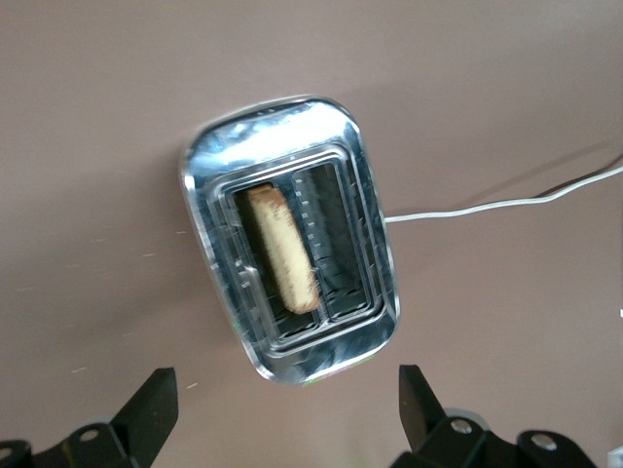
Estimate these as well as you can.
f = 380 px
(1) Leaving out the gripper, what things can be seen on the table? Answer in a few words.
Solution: toaster, slice of bread, white cord
(2) is the gripper right of the toaster at (282, 123)
Solution: Yes.
(3) to point at the bread at (282, 250) how must the gripper move in left right and up down
Solution: Left 1.3 cm; up 3.1 cm.
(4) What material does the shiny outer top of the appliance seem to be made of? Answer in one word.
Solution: metal
(5) Along the approach vector, what's the offset from the TCP to the toaster at (282, 123)?
Solution: Around 14.5 cm.
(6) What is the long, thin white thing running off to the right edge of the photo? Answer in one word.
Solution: cord
